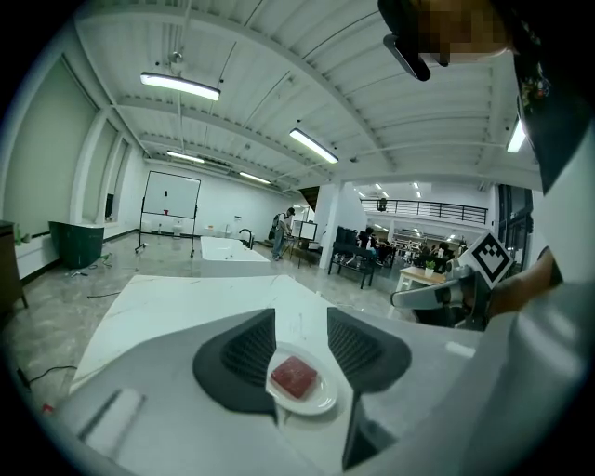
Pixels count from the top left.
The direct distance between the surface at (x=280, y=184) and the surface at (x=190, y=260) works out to 4.13 metres.
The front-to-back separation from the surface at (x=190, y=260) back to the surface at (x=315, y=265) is 1.65 metres.
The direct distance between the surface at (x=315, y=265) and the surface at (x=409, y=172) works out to 3.47 metres.
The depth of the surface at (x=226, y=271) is 1.36 metres.
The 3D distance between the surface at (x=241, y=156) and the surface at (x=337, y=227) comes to 3.78 metres.
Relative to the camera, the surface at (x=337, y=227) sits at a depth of 4.13 metres.
